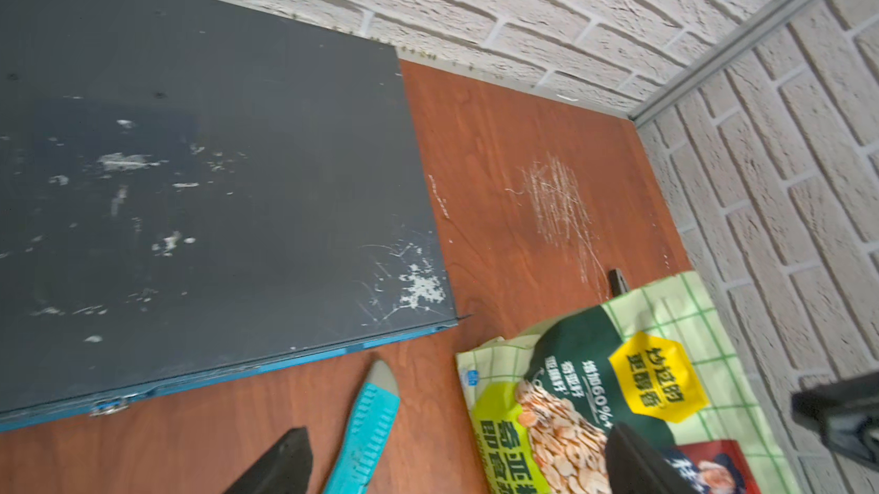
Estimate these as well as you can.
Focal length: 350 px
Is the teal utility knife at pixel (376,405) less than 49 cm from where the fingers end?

yes

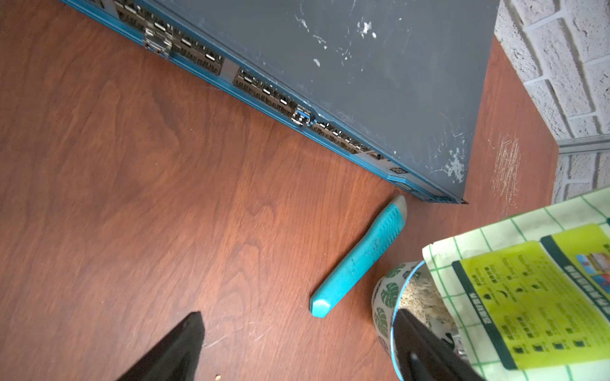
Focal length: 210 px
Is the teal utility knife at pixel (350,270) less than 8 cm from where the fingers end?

no

